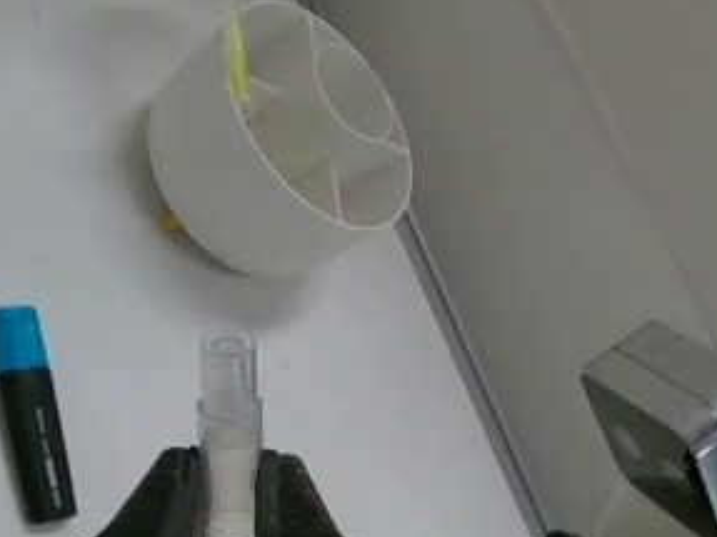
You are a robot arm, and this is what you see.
* **larger camera distance the spot at pixel x=380, y=463 or the spot at pixel x=213, y=430:** spot at pixel x=380, y=463
* **depth separation the spot at pixel x=625, y=528 to the spot at pixel x=385, y=51 (centimetres):** 60.9
* **the spot at pixel x=648, y=228 camera range (centimetres):** 74.2
* **farther object (the spot at pixel x=98, y=478 | the spot at pixel x=503, y=295):** spot at pixel x=503, y=295
* **spatial distance the spot at pixel x=380, y=463 to the spot at pixel x=98, y=478 (centimetres):** 21.9
* **3D dist the spot at pixel x=213, y=430 to the spot at pixel x=503, y=295 (centimetres):** 68.3
* **true distance the spot at pixel x=385, y=51 to the spot at pixel x=625, y=528 (centimetres):** 65.9
